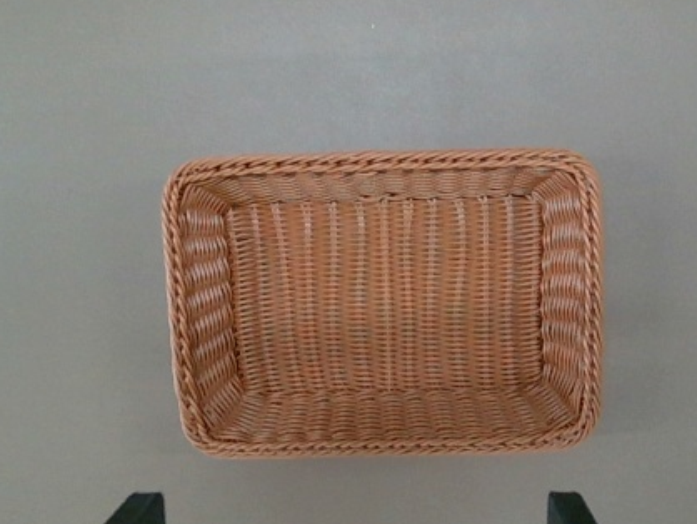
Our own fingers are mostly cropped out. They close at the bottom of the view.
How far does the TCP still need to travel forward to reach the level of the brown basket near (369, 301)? Close to 408 millimetres.
